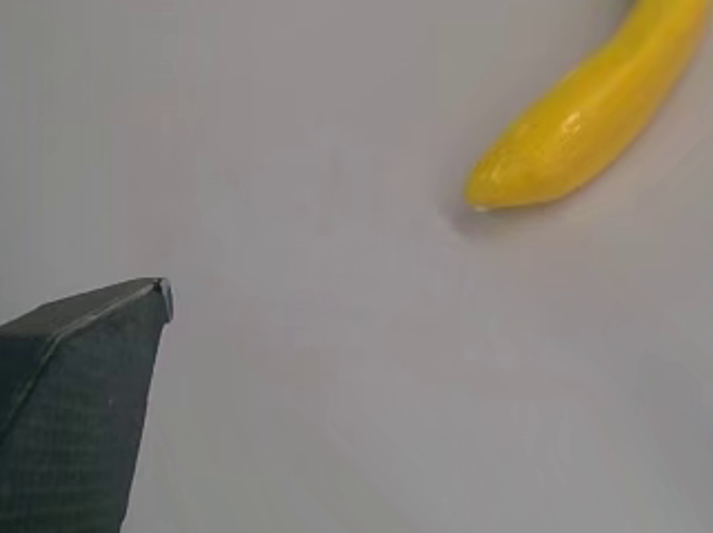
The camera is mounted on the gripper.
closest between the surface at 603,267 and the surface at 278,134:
surface at 603,267
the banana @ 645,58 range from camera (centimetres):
24
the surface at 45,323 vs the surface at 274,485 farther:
surface at 274,485
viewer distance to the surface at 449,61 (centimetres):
29
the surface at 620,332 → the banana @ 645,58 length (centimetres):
8
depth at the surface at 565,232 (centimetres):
25
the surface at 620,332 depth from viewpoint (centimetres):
23
